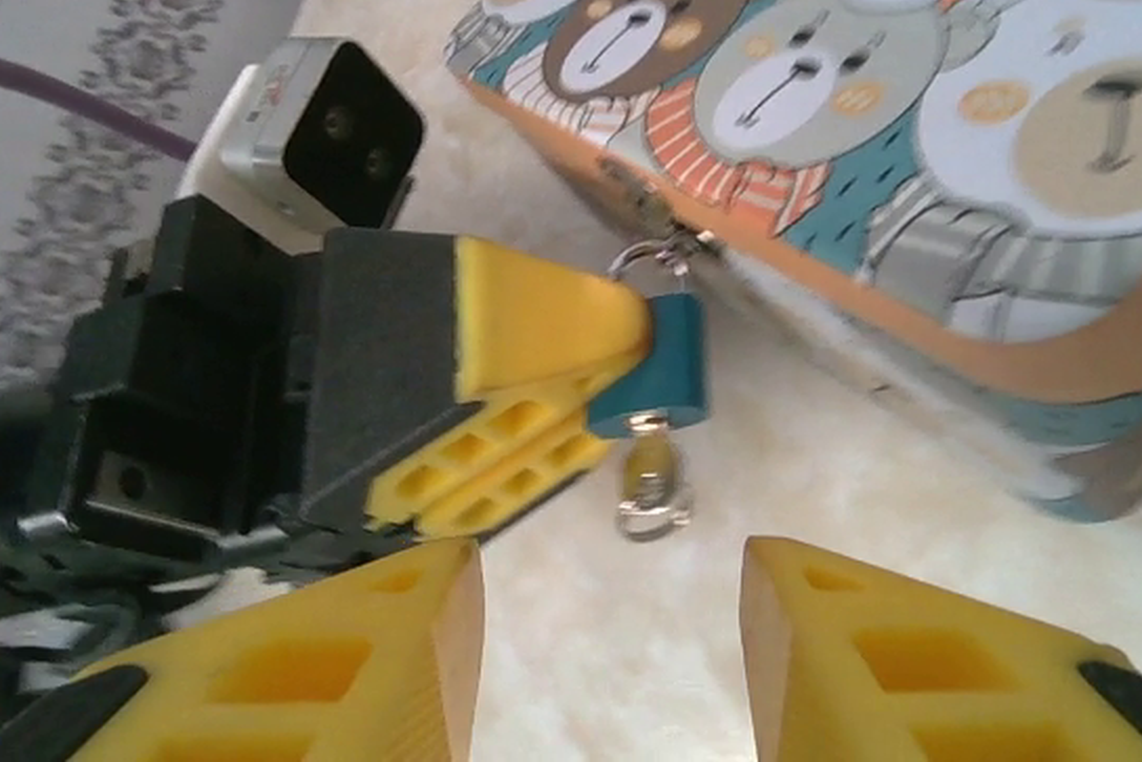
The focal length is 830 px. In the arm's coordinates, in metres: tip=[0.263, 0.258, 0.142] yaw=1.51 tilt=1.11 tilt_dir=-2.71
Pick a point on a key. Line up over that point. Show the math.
Key: at (649, 485)
Going straight down, the gripper lands at: (1021, 622)
Gap right in the image ≈ -0.030 m
Gap up in the image ≈ 0.021 m
Image right, in the arm's axes = (cos(yaw), sin(yaw)) = (cos(1.51), sin(1.51)) = (0.061, 0.998)
Image up, in the arm's axes = (-sin(yaw), cos(yaw)) = (-0.998, 0.061)
Move = gap right · image right + gap up · image up = -0.030 · (0.061, 0.998) + 0.021 · (-0.998, 0.061) = (-0.023, -0.029) m
Target = tip + move = (0.263, 0.258) + (-0.023, -0.029) = (0.240, 0.229) m
Distance to move = √((-0.023)² + (-0.029)²) = 0.037 m
Lined up before the move (within 0.02 m)? 0.037 ≥ 0.02, so no
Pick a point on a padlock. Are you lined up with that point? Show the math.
Padlock: at (668, 364)
Going straight down, the gripper lands at: (1021, 622)
Gap right in the image ≈ -0.026 m
Gap up in the image ≈ 0.044 m
Image right, in the arm's axes = (cos(yaw), sin(yaw)) = (cos(1.51), sin(1.51)) = (0.061, 0.998)
Image up, in the arm's axes = (-sin(yaw), cos(yaw)) = (-0.998, 0.061)
Move = gap right · image right + gap up · image up = -0.026 · (0.061, 0.998) + 0.044 · (-0.998, 0.061) = (-0.045, -0.023) m
Target = tip + move = (0.263, 0.258) + (-0.045, -0.023) = (0.218, 0.235) m
Distance to move = √((-0.045)² + (-0.023)²) = 0.051 m
Lined up (within 0.02 m)? 0.051 ≥ 0.02, so no
